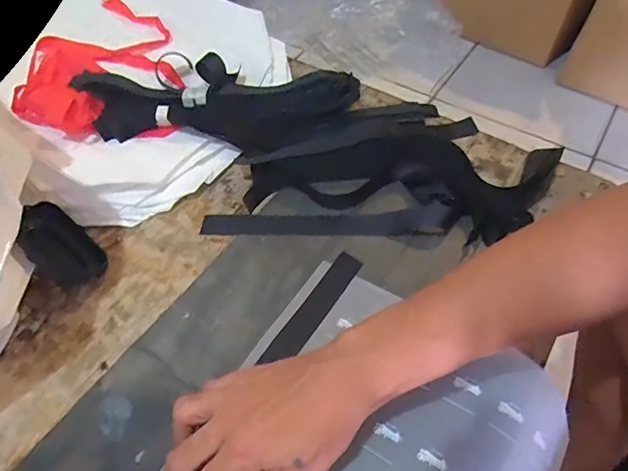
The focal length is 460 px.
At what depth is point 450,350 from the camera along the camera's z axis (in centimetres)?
29.4

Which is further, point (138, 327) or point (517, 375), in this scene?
point (138, 327)

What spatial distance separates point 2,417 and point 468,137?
1.710 feet

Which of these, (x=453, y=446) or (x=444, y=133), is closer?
(x=453, y=446)

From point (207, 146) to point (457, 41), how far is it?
1.06 metres

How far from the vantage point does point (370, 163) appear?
1.652ft

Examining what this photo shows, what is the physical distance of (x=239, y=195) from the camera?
0.52 metres

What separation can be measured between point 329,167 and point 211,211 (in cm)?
13.8

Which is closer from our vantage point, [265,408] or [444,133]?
[265,408]

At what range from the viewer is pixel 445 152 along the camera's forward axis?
1.621 feet

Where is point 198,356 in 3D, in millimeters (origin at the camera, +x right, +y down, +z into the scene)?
(-100, 105, 396)

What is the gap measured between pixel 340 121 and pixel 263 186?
0.12 m

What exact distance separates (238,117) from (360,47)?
104.2 centimetres

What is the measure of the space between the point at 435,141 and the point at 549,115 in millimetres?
918

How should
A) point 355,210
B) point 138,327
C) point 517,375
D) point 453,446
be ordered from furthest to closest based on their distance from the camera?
1. point 355,210
2. point 138,327
3. point 517,375
4. point 453,446

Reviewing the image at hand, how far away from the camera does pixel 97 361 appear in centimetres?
39.8

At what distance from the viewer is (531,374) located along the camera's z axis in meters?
0.37

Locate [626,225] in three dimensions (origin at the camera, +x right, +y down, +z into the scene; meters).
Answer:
(0.187, -0.006, 0.274)

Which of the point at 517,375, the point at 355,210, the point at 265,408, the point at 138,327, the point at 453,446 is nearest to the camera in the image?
the point at 265,408

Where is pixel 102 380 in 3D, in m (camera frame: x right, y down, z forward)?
(-0.180, 0.123, 0.388)

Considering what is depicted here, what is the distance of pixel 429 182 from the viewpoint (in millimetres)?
482

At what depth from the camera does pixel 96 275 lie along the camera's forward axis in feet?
1.48

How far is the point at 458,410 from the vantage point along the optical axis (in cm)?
34.6
